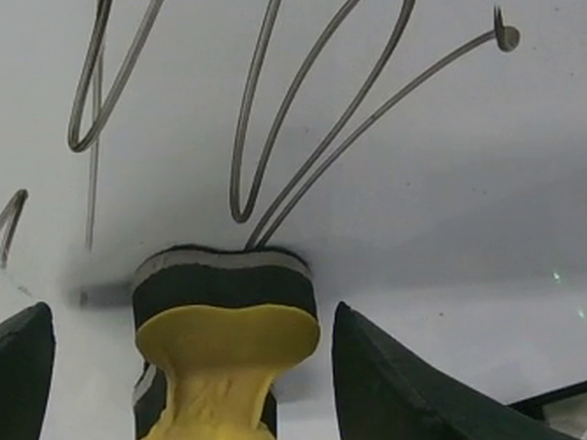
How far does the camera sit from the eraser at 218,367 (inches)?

I'd estimate 6.0 inches.

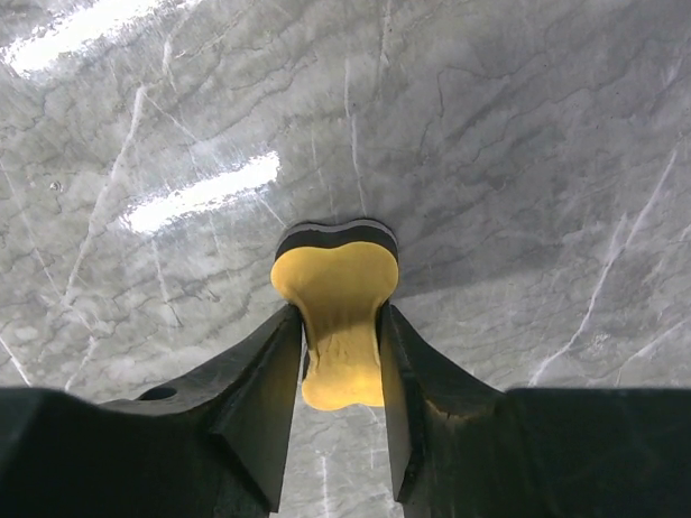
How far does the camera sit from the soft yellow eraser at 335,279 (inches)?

I'd estimate 5.2 inches.

